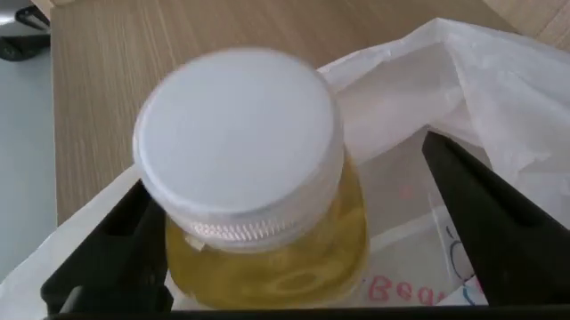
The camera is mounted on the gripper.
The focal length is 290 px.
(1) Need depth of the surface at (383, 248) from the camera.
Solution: The surface at (383, 248) appears at a camera distance of 8.1 inches.
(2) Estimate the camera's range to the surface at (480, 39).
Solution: The distance between the lens and the surface at (480, 39) is 7.0 inches.
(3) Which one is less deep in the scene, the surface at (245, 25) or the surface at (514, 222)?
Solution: Of the surface at (514, 222) and the surface at (245, 25), the one nearer the lens is the surface at (514, 222).
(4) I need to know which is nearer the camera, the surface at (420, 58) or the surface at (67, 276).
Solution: Of the surface at (420, 58) and the surface at (67, 276), the camera is closer to the surface at (67, 276).
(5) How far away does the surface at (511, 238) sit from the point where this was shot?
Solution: The surface at (511, 238) is at a depth of 2.8 inches.
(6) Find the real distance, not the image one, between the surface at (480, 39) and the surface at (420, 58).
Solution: Going straight from the surface at (480, 39) to the surface at (420, 58) covers 1.3 inches.
